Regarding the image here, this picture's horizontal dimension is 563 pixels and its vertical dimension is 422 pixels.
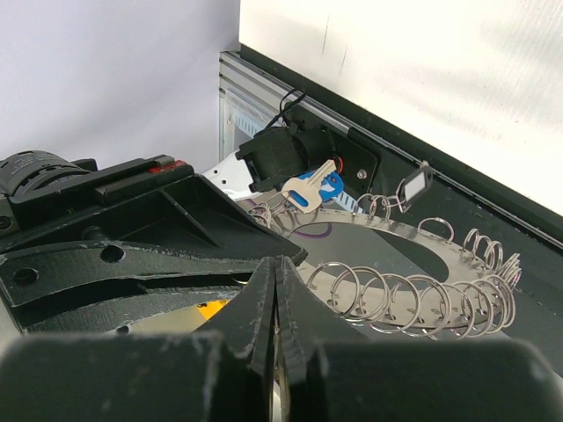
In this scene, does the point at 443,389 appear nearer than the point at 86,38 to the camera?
Yes

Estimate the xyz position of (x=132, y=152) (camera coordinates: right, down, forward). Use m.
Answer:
(-0.292, -0.114, 0.740)

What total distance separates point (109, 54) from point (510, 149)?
597mm

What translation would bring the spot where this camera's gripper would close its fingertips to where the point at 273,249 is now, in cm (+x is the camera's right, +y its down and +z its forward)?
(-0.2, -0.2, 2.0)

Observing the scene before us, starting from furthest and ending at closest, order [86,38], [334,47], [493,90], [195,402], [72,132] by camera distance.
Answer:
[72,132] > [86,38] > [334,47] > [493,90] > [195,402]

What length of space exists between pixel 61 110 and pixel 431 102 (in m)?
0.566

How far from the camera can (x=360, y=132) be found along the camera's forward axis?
0.535 metres

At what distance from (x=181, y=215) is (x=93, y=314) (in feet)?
0.185

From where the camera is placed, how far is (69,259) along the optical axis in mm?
152

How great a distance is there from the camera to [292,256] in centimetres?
16.6

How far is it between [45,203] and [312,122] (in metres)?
0.480

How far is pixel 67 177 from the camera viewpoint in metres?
0.199

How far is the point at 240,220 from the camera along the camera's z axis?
186mm

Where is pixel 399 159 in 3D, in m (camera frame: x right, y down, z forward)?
(0.154, -0.067, 0.496)

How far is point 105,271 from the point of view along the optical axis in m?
0.157

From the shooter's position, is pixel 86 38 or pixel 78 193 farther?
pixel 86 38

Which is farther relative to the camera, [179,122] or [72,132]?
[179,122]

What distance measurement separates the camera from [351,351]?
0.032 m

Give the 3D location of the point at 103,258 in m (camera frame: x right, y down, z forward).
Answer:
(-0.074, 0.020, 0.157)

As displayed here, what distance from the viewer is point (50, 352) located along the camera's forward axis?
0.105 feet

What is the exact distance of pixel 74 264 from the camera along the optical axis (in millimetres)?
153

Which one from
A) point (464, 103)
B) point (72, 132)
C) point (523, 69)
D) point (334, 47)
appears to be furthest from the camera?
point (72, 132)

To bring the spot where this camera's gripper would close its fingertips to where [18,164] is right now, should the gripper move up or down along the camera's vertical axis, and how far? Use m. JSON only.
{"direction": "up", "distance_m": 0.048}

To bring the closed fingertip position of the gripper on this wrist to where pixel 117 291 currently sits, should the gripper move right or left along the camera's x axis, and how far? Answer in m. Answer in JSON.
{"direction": "left", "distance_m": 0.070}

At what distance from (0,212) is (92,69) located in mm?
551

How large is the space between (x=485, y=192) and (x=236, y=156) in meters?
0.309

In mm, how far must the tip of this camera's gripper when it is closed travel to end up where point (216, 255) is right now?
29
